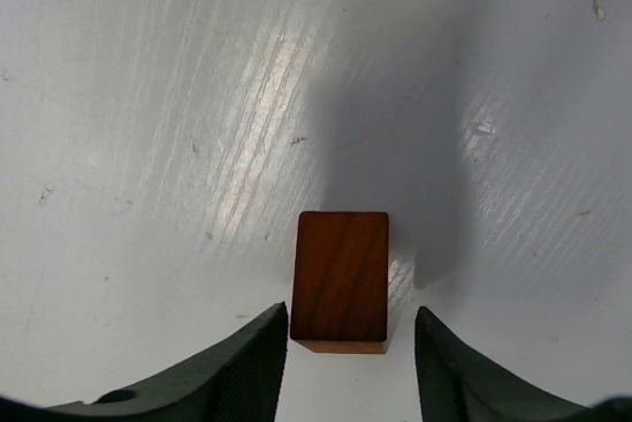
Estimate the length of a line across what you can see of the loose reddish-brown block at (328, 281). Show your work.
Real size ≈ 2.9 cm
Endpoints: (293, 281), (388, 283)
Size in pixels = √((388 − 293)² + (283 − 281)²) = 95 px
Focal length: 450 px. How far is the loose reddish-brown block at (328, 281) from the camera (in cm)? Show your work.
Depth = focal length × real size ÷ size in pixels = 450 × 2.9 ÷ 95 = 13.7 cm
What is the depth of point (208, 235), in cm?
15.4
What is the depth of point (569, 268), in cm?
15.2
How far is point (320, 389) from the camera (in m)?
0.186
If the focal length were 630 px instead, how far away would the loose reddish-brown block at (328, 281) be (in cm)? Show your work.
Depth = focal length × real size ÷ size in pixels = 630 × 2.9 ÷ 95 = 19.2 cm
